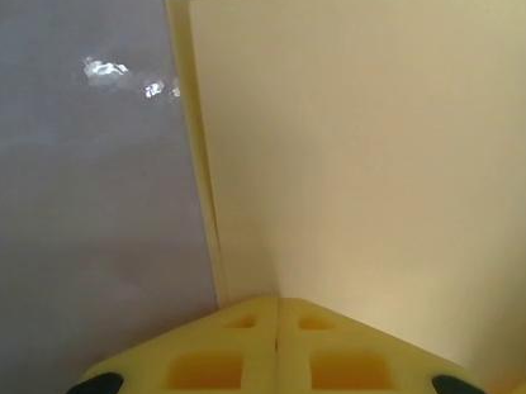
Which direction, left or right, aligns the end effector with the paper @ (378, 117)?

right

